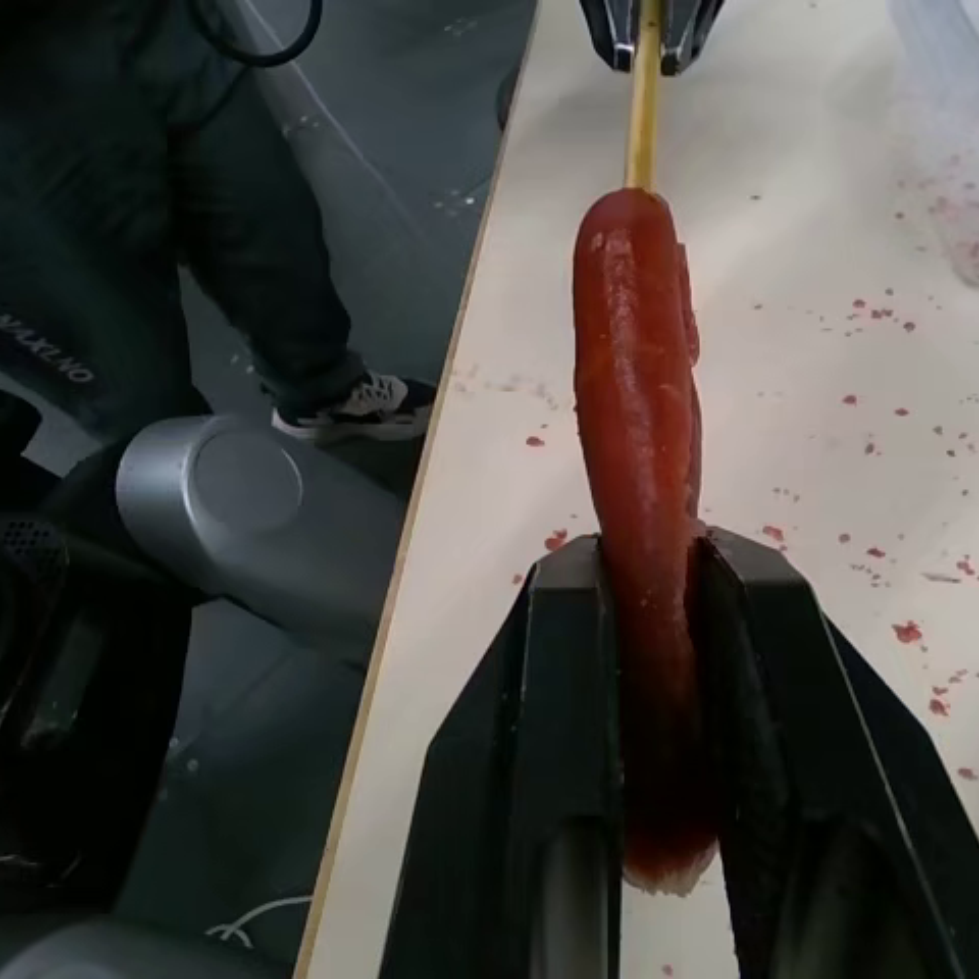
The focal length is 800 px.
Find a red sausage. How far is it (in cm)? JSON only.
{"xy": [635, 325], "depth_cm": 9.3}
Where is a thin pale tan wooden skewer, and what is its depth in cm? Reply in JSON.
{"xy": [639, 172], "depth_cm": 12.6}
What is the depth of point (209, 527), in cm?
36.8
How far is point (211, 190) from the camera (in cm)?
76.0
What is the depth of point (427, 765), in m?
0.063
